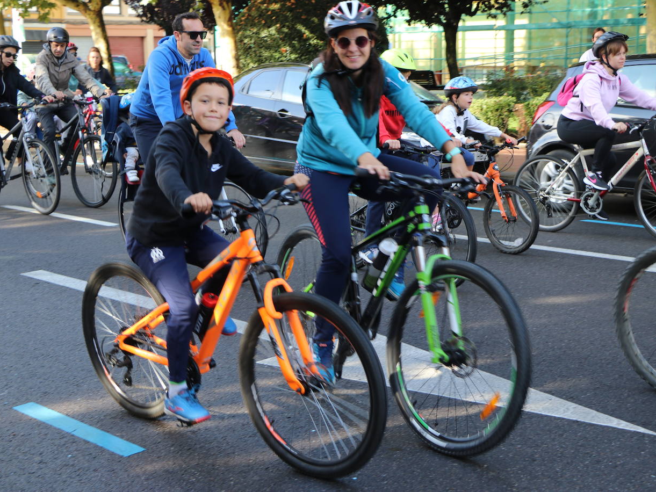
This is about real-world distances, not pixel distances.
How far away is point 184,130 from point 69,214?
21.1 ft

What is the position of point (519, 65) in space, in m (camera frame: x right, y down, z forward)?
(5.59, -5.26, 24.40)

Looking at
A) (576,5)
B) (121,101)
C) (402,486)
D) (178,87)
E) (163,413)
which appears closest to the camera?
(402,486)

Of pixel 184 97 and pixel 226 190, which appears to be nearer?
pixel 184 97

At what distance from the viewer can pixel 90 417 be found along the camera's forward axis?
394cm

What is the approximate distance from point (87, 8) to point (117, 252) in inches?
733

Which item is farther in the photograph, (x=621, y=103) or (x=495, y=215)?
(x=621, y=103)

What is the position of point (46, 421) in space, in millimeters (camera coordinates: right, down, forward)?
(-1306, 816, 3891)

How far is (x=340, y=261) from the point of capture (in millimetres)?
3842

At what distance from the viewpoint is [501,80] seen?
15.5m

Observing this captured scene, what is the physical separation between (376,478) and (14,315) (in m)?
3.36

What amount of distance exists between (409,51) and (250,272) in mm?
27796

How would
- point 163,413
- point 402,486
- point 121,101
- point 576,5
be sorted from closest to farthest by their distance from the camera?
point 402,486
point 163,413
point 121,101
point 576,5

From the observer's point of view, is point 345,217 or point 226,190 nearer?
point 345,217

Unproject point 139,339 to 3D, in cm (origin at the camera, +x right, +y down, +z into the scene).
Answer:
(-85, 42, 380)

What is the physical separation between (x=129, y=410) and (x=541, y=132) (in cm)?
648

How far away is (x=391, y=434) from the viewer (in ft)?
11.8

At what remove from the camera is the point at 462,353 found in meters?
3.29

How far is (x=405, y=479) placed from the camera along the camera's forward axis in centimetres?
322

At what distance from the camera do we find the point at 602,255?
701cm

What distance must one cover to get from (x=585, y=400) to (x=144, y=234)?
216cm

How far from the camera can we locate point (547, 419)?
372 cm

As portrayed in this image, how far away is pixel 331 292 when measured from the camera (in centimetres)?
390
